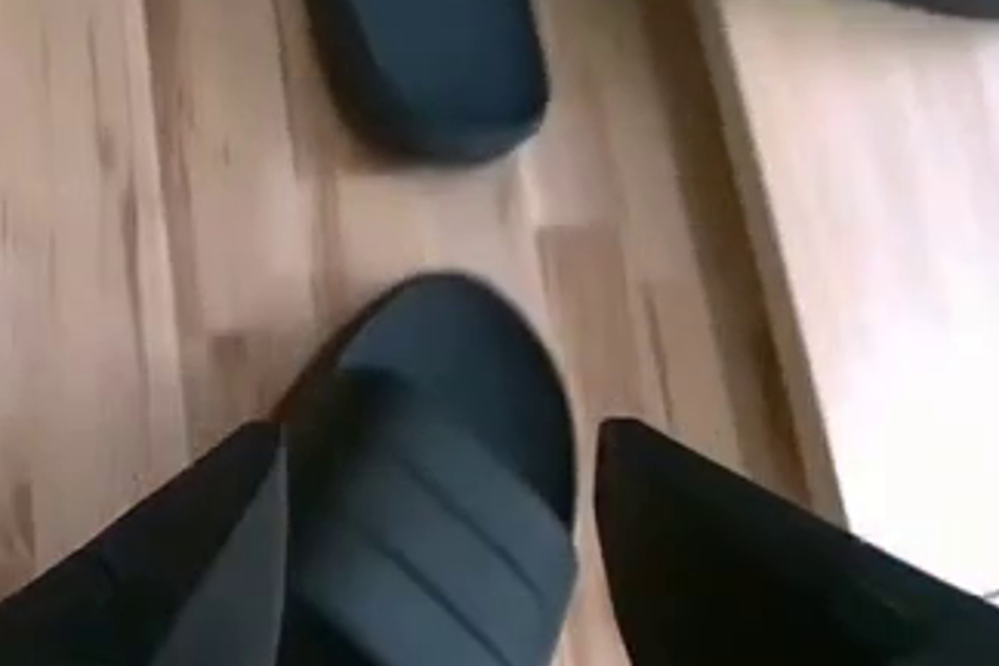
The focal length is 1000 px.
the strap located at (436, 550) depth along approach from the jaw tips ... 11 cm
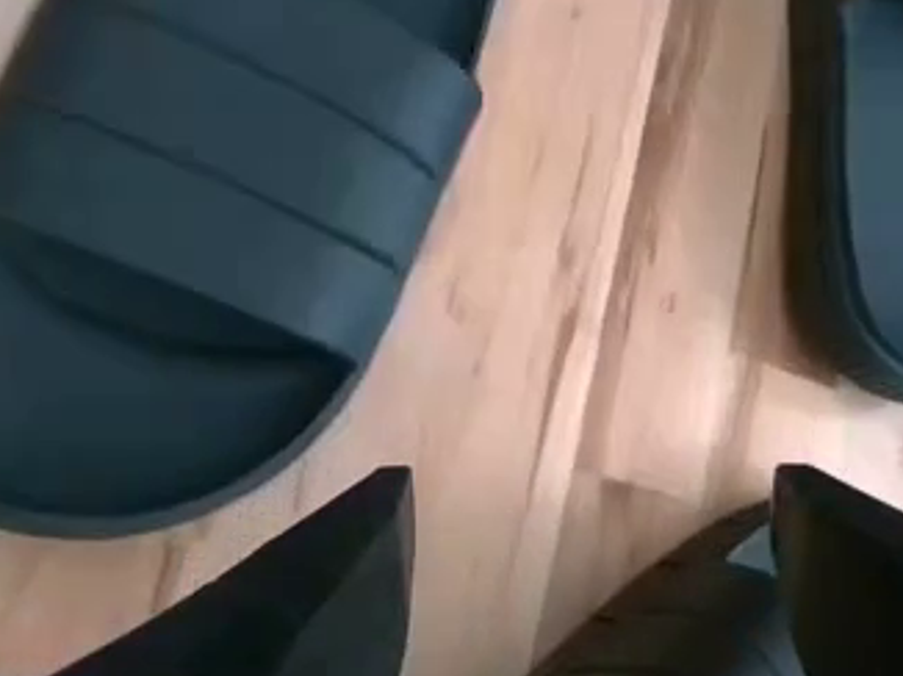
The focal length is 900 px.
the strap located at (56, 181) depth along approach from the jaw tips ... 7 cm
